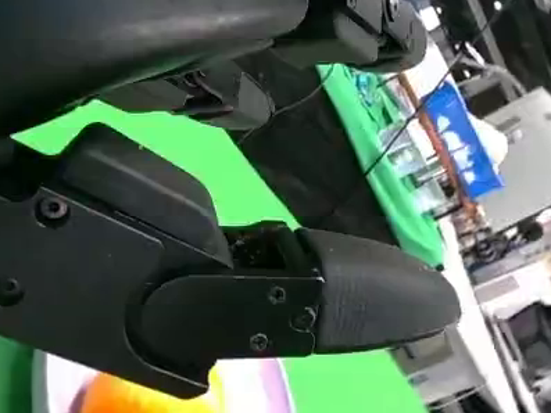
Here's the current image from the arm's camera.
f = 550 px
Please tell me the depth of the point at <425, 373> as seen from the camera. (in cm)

132.4 centimetres

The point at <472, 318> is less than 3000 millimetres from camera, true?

Yes

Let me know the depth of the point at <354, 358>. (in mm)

616 millimetres

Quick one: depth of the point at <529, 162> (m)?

1.413 metres

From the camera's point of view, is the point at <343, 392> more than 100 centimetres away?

No

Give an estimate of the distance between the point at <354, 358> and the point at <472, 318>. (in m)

0.984 metres

